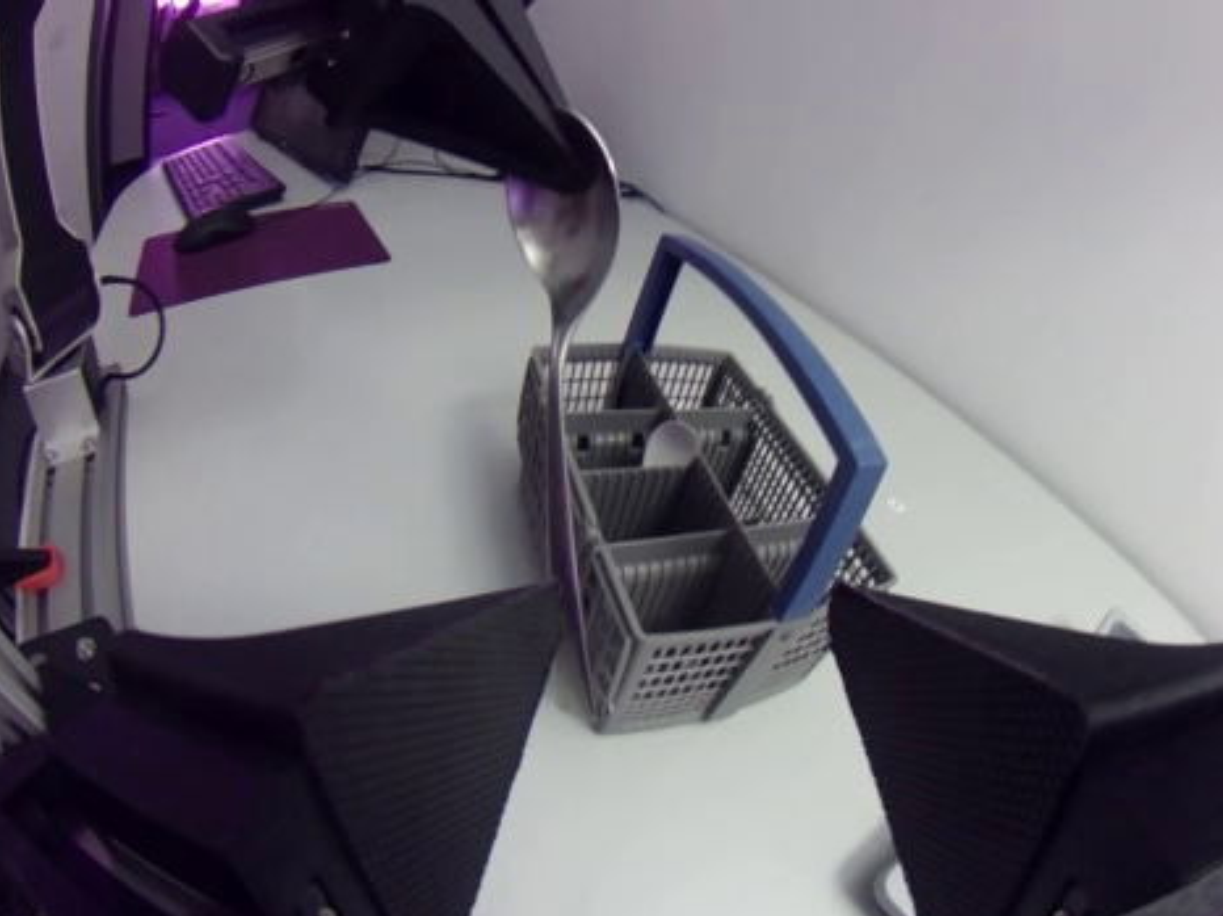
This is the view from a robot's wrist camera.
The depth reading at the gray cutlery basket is 12.4 inches.
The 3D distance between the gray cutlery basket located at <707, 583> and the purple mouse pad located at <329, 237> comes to 27.4 inches.
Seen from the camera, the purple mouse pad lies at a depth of 25.6 inches.
